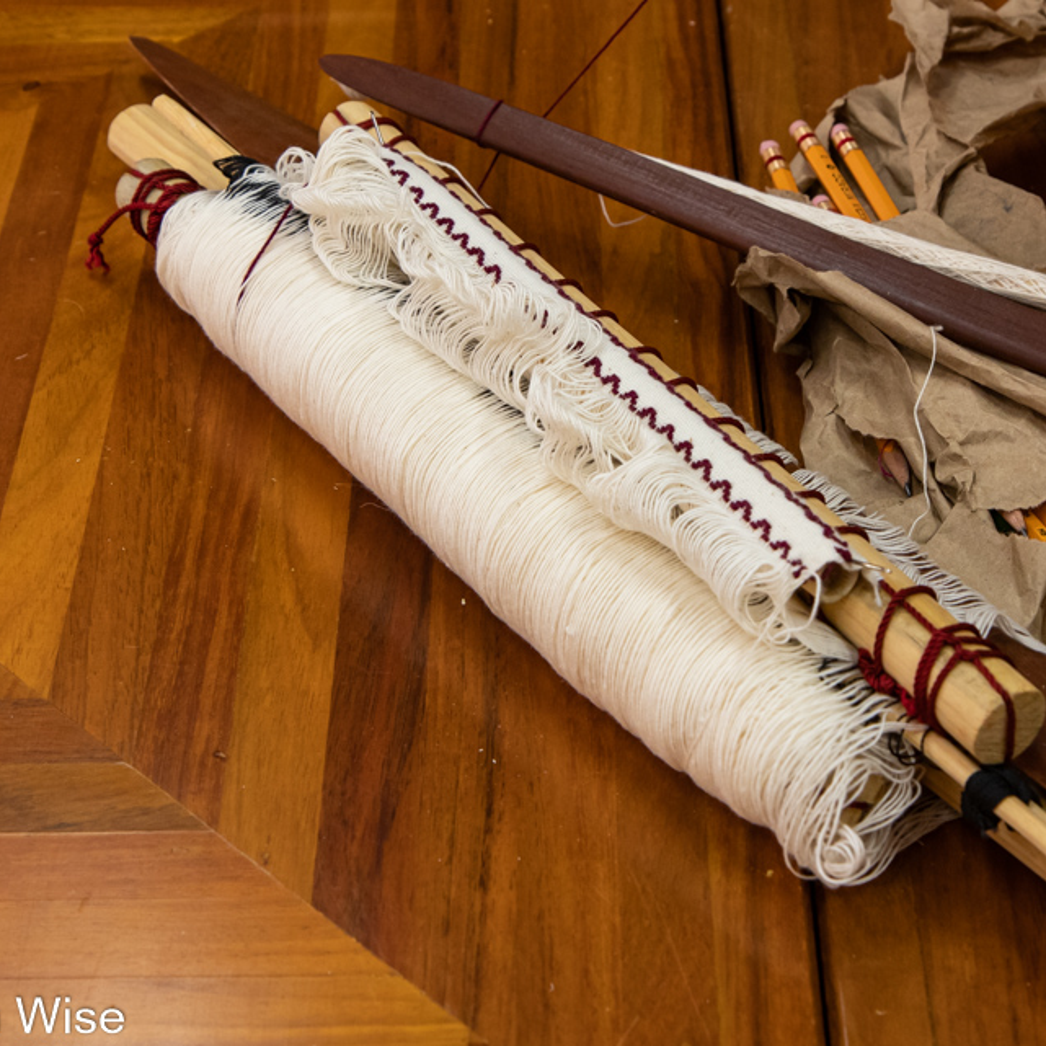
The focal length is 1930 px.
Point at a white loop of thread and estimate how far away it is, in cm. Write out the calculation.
Position in the image: (549, 544)
Endpoints: (170, 211), (895, 850)
Size in pixels = √((895 − 170)² + (850 − 211)²) = 966 px
Real size ≈ 27.8 cm
Depth = focal length × real size / size in pixels = 1930 × 27.8 / 966 = 55.5 cm
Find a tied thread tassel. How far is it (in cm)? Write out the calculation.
Position in the image: (142, 209)
Endpoints: (87, 261), (183, 172)
Size in pixels = √((183 − 87)² + (261 − 172)²) = 131 px
Real size ≈ 4.6 cm
Depth = focal length × real size / size in pixels = 1930 × 4.6 / 131 = 67.8 cm
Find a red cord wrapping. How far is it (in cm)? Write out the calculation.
Position in the image: (934, 650)
Endpoints: (878, 622), (1017, 725)
Size in pixels = √((1017 − 878)² + (725 − 622)²) = 173 px
Real size ≈ 4.5 cm
Depth = focal length × real size / size in pixels = 1930 × 4.5 / 173 = 50.2 cm
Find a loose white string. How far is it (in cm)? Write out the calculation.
Position in the image: (924, 434)
Endpoints: (914, 537), (930, 327)
Size in pixels = √((930 − 914)² + (537 − 327)²) = 211 px
Real size ≈ 6.5 cm
Depth = focal length × real size / size in pixels = 1930 × 6.5 / 211 = 59.5 cm
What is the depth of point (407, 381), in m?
0.593
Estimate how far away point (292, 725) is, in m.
0.580
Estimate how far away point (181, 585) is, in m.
0.614
